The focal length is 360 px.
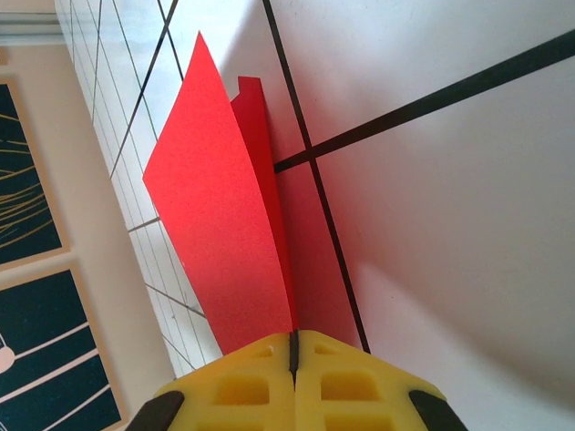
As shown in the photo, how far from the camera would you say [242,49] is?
0.470ft

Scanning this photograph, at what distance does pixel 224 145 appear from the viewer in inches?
5.30

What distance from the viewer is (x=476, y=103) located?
7.4 cm

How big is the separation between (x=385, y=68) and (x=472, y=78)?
0.077 ft

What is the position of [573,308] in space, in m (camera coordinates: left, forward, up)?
(-0.056, 0.069, -0.018)

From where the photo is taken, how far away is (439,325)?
9.9 cm

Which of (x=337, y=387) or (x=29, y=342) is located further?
(x=29, y=342)

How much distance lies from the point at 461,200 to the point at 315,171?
0.054m

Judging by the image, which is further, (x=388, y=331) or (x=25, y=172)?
(x=25, y=172)

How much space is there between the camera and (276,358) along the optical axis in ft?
0.247

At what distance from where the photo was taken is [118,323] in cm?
68.3

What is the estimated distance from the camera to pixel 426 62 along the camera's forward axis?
0.080 m

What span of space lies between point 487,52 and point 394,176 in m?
0.036

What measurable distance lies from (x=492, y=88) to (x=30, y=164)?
2.510ft

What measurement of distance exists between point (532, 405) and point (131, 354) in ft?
2.428

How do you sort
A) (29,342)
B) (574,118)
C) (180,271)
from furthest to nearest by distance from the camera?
(29,342), (180,271), (574,118)

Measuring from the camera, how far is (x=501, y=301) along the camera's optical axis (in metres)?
0.081

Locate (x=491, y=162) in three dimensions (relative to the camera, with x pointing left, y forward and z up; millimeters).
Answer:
(-42, 75, 11)

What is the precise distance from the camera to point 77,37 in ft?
1.646

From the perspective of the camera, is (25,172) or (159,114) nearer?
(159,114)

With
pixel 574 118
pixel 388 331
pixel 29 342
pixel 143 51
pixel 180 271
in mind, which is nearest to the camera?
pixel 574 118

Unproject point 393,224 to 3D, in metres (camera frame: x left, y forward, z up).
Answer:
(-0.030, 0.103, -0.003)

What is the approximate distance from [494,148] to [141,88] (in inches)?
11.13
